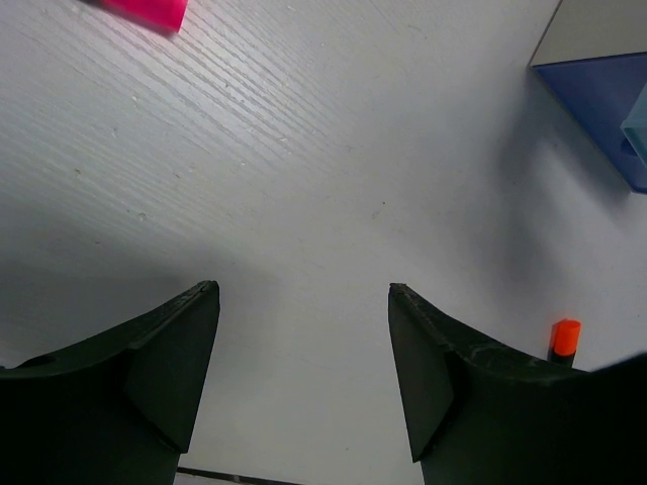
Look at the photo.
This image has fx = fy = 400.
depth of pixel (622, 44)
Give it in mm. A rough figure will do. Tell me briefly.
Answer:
Roughly 243 mm.
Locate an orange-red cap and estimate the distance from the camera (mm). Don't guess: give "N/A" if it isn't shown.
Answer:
(565, 336), 412 mm
